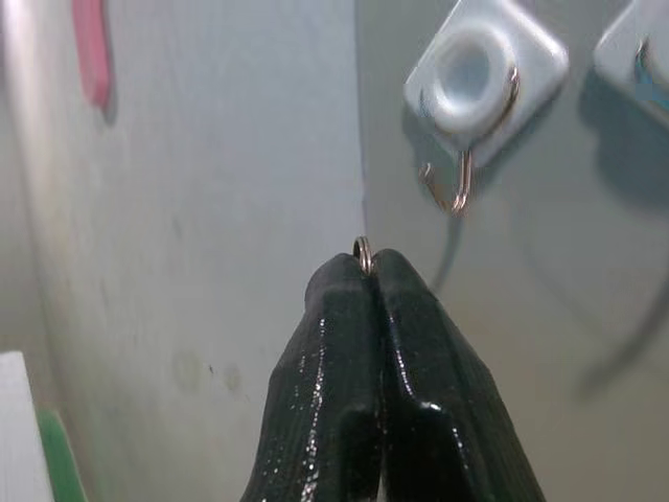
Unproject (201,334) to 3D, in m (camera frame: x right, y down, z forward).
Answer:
(-0.116, 0.077, 0.374)

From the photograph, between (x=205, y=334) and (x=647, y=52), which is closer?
(x=647, y=52)

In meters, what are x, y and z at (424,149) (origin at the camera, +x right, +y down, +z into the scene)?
(0.033, -0.035, 0.154)

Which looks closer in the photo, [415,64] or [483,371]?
[483,371]

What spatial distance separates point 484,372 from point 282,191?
0.598ft

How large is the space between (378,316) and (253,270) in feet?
0.695

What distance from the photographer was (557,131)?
0.116 meters

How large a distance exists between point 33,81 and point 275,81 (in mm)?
678

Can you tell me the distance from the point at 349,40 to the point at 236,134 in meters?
0.107

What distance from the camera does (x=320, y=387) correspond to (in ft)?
0.193

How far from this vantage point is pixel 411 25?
147mm

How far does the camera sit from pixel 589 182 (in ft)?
0.366

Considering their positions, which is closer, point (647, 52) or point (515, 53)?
point (647, 52)

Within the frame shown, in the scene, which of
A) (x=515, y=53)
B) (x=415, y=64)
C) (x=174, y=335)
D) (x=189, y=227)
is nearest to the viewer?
(x=515, y=53)

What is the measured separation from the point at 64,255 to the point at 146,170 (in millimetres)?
544

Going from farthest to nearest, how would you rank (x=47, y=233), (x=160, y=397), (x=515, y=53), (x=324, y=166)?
1. (x=47, y=233)
2. (x=160, y=397)
3. (x=324, y=166)
4. (x=515, y=53)

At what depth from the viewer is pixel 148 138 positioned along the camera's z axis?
1.221ft

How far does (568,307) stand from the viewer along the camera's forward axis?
12.0 cm

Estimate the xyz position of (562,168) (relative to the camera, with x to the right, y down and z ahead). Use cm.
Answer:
(6.3, -2.1, 11.7)

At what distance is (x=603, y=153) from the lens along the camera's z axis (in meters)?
0.107

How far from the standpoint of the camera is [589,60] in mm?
106

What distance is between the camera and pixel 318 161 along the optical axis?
204 millimetres

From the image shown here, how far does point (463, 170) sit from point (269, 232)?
0.139 m
